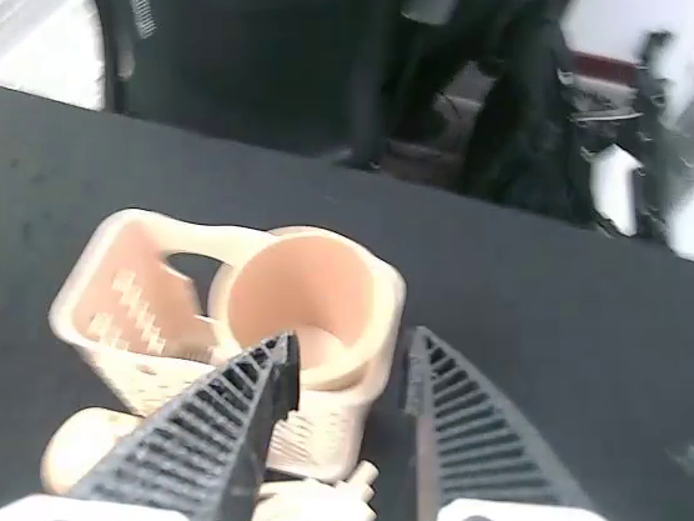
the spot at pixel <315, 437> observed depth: 12 inches
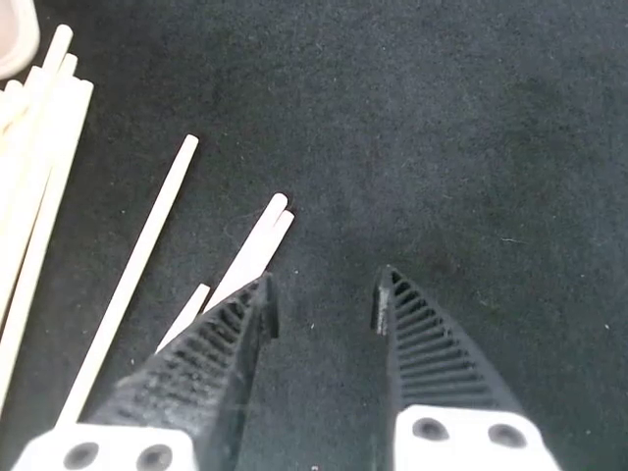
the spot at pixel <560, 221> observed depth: 6 inches
